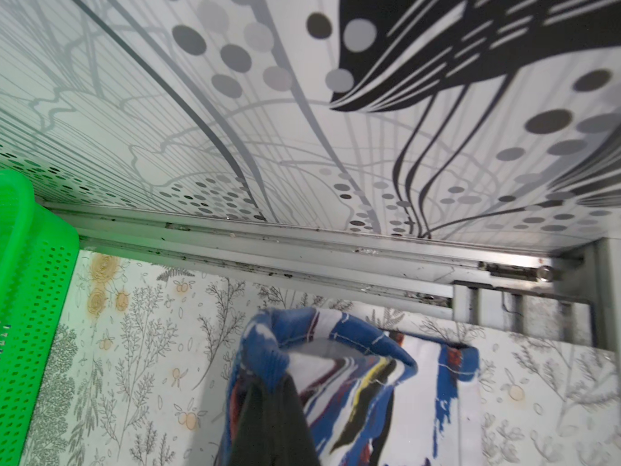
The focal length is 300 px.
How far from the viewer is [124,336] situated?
0.317m

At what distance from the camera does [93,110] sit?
0.186 meters

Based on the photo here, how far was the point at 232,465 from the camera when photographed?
62 mm

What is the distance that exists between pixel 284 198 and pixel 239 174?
51 millimetres

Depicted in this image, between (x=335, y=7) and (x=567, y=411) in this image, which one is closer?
(x=335, y=7)

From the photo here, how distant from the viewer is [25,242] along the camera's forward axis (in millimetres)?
283

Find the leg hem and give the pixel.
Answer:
(395,352)

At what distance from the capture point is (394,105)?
140mm

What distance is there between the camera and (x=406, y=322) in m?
0.264

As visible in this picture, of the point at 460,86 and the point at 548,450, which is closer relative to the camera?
the point at 460,86

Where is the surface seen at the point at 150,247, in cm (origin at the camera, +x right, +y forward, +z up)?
(-20.6, 36.7, -1.8)

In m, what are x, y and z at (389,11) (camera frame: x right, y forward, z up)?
(0.024, 0.098, 0.066)

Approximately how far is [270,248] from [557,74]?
28.4 cm

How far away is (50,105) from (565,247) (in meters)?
0.418

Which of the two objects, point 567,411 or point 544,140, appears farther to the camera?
point 567,411

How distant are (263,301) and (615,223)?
10.25 inches

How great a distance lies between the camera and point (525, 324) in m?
0.265

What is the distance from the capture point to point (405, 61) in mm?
116
